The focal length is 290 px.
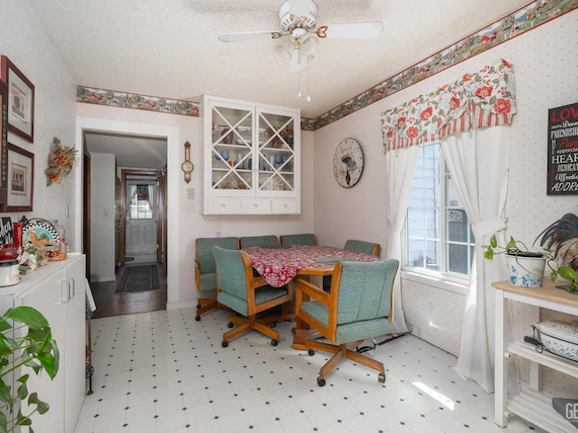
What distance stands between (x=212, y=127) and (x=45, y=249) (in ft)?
7.80

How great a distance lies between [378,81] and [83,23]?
2.67 metres

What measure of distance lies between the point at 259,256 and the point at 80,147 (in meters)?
2.37

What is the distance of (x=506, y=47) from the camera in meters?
2.10

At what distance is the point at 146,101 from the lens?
11.4 ft

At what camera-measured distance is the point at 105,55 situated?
8.23 ft

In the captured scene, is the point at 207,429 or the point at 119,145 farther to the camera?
the point at 119,145

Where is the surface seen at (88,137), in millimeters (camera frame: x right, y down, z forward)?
(-2931, -1160, 4140)

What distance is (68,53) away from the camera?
2.45 m

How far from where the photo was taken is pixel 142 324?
3.19m

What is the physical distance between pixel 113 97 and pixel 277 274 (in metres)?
2.84

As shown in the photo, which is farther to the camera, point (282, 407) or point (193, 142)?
point (193, 142)

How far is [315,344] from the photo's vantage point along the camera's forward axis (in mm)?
2436

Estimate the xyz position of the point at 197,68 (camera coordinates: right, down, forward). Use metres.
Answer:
(-0.88, -1.43, 2.76)

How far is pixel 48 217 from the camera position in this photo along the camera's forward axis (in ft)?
7.30

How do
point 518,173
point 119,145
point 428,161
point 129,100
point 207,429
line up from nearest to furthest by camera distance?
point 207,429
point 518,173
point 428,161
point 129,100
point 119,145

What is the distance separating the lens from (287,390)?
2030 millimetres

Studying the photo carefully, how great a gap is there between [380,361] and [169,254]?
2.67 meters

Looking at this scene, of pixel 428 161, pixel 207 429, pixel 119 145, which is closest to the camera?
pixel 207 429

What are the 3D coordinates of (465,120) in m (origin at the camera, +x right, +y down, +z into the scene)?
(1.37, -0.74, 2.28)

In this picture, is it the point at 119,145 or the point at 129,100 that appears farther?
the point at 119,145

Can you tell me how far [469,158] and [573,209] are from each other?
0.72 meters

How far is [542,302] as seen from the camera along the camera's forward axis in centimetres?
155
